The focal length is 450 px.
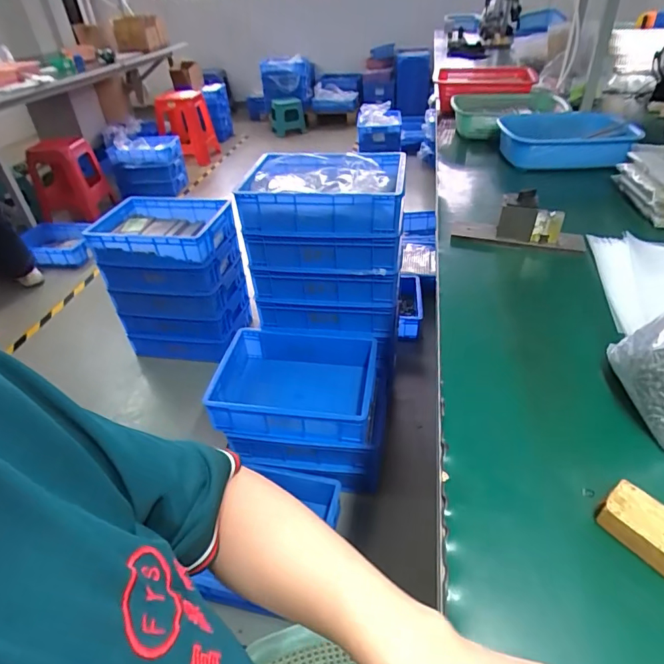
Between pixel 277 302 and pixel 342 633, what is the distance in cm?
103.8

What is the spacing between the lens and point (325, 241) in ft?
3.63

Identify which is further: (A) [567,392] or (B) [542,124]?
(B) [542,124]

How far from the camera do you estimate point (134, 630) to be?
0.18 metres

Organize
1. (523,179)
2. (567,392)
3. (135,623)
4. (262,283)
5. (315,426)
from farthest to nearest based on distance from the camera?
(262,283) > (315,426) > (523,179) > (567,392) > (135,623)

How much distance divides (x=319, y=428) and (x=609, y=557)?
0.78m

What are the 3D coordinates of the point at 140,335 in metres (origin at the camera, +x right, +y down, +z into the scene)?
(-0.687, 0.013, 1.613)

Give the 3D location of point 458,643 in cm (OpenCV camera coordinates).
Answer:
(7.0, 17.2, 24.8)

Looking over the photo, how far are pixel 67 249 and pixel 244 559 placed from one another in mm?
2302

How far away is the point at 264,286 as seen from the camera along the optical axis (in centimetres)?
123.0

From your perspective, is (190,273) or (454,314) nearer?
(454,314)

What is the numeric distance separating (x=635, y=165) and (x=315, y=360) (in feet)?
2.87

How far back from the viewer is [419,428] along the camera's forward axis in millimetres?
1371

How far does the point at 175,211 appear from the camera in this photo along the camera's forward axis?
161.4 cm

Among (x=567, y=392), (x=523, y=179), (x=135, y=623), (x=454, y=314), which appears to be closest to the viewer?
(x=135, y=623)

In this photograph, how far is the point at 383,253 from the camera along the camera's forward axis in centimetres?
110.0

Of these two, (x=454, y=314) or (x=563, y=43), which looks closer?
(x=454, y=314)

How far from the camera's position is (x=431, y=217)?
2266mm

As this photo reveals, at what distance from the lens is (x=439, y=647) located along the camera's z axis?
24.4 cm

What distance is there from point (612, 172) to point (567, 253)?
1.072ft

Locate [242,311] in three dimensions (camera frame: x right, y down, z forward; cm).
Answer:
(-34.3, -7.8, 172.2)

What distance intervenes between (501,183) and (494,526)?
0.78 metres

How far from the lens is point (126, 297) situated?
5.014 feet
